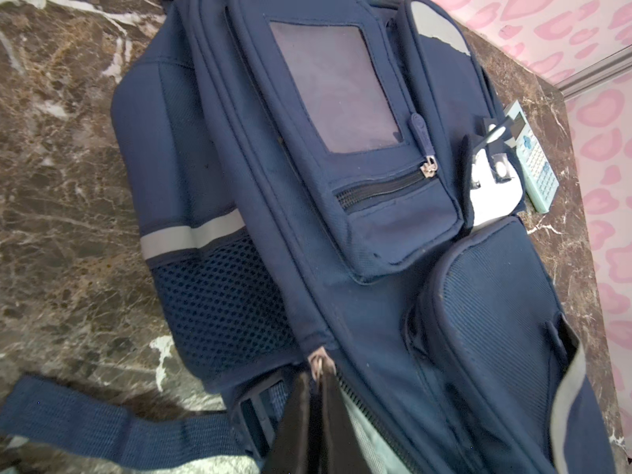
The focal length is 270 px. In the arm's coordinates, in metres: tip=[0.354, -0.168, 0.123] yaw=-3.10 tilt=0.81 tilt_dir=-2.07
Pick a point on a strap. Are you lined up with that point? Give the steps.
Strap: at (49, 413)
Where the gripper would land if lowered vertically: (314, 386)
Gap right in the image ≈ -0.098 m
Gap up in the image ≈ -0.027 m
Image right, in the arm's axes = (cos(yaw), sin(yaw)) = (cos(-3.10), sin(-3.10)) = (-0.999, -0.042)
Image up, in the arm's axes = (-sin(yaw), cos(yaw)) = (0.042, -0.999)
Move = gap right · image right + gap up · image up = -0.098 · (-0.999, -0.042) + (-0.027) · (0.042, -0.999) = (0.097, 0.031) m
Target = tip + move = (0.354, -0.168) + (0.097, 0.031) = (0.451, -0.137) m
Distance to move = √(0.097² + 0.031²) = 0.102 m
Lined up (within 0.02 m)? 0.102 ≥ 0.02, so no
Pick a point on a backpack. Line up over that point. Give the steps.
Backpack: at (313, 124)
Where the gripper would land if lowered vertically: (314, 386)
Gap right in the image ≈ 0.011 m
Gap up in the image ≈ 0.112 m
Image right, in the arm's axes = (cos(yaw), sin(yaw)) = (cos(-3.10), sin(-3.10)) = (-0.999, -0.042)
Image up, in the arm's axes = (-sin(yaw), cos(yaw)) = (0.042, -0.999)
Move = gap right · image right + gap up · image up = 0.011 · (-0.999, -0.042) + 0.112 · (0.042, -0.999) = (-0.006, -0.112) m
Target = tip + move = (0.354, -0.168) + (-0.006, -0.112) = (0.348, -0.280) m
Distance to move = √((-0.006)² + (-0.112)²) = 0.112 m
Lined up before moving (within 0.02 m)? 0.112 ≥ 0.02, so no
